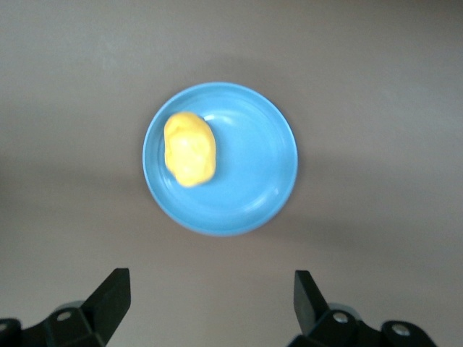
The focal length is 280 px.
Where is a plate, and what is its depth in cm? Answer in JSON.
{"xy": [251, 184], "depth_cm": 38.1}
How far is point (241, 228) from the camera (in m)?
0.383
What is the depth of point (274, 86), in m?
0.355
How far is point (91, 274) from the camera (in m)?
0.429
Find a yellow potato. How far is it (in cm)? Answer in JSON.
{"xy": [189, 136], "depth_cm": 32.5}
